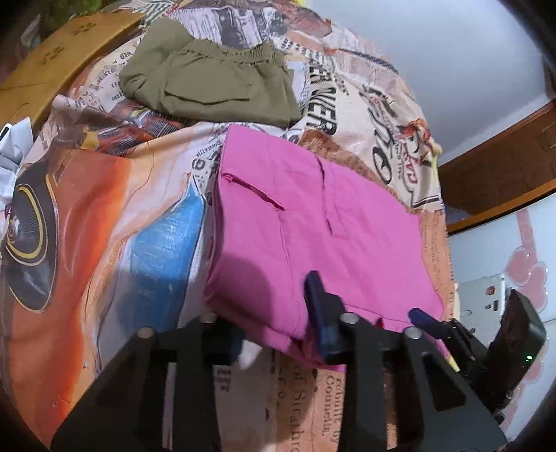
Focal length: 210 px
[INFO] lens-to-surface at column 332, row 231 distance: 0.160 m
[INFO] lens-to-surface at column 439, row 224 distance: 0.354 m
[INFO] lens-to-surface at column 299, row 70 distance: 0.319 m
